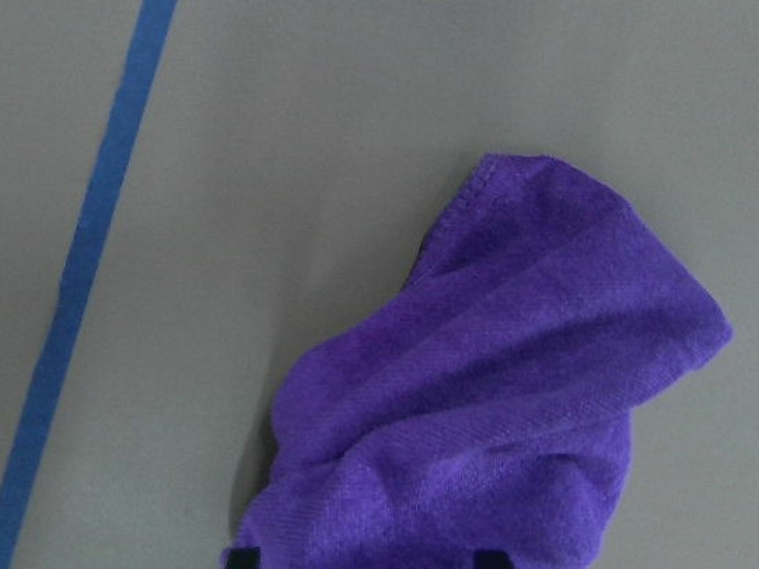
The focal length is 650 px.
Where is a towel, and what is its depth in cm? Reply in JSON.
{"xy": [453, 432], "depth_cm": 16.9}
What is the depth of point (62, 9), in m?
0.200
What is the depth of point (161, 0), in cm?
20.4
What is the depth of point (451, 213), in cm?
21.3
